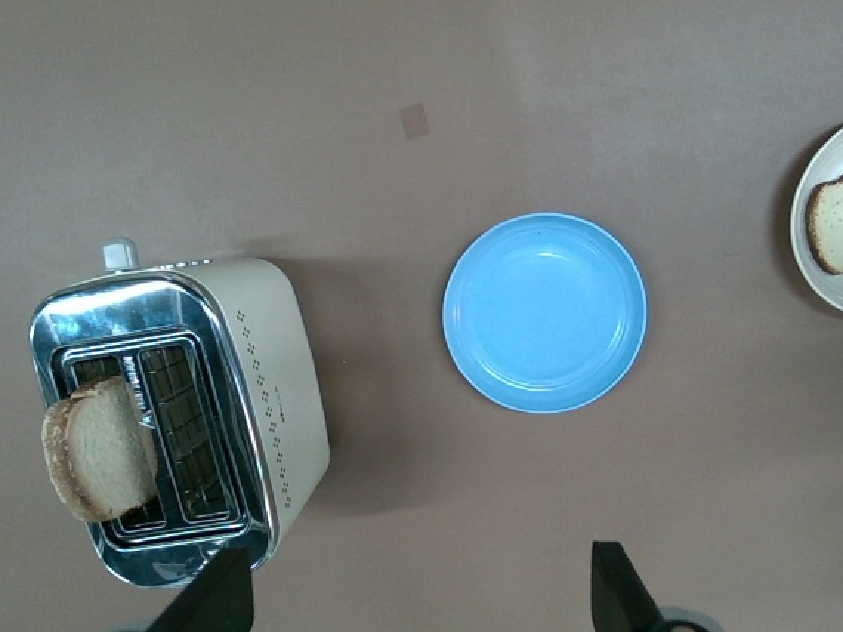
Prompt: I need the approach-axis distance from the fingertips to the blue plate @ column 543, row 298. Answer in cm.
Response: Around 41.8 cm to go.

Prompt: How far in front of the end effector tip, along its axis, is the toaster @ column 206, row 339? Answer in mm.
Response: Roughly 252 mm ahead of the tips.

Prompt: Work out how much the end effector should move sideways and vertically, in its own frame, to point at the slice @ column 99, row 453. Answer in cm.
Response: It's 25.1 cm left and 4.2 cm down in the gripper's frame.

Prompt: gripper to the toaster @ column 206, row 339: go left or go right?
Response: Left, judging by the image.

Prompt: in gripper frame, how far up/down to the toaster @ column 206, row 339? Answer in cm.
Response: It's 3.9 cm up in the gripper's frame.

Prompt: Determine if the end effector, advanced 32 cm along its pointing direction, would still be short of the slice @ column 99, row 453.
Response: No.

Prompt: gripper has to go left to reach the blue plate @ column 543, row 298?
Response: No.

